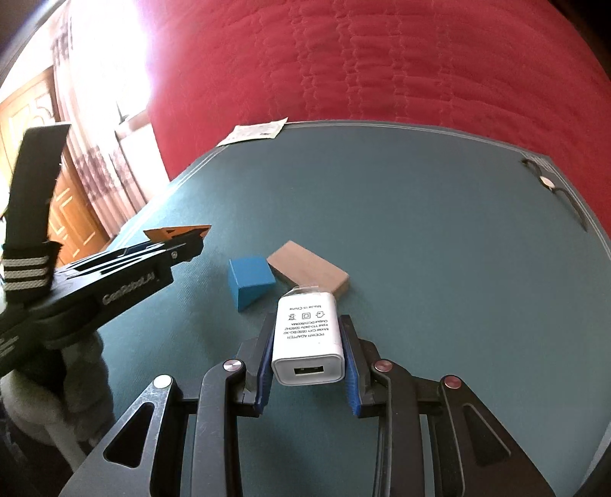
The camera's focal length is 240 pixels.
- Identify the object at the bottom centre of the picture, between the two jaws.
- a white USB power adapter
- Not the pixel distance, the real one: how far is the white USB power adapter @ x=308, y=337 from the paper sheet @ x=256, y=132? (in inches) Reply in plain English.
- The real-world distance between the white USB power adapter @ x=308, y=337 and the paper sheet @ x=256, y=132 is approximately 18.8 in.
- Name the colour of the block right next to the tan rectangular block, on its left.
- blue
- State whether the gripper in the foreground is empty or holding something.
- holding something
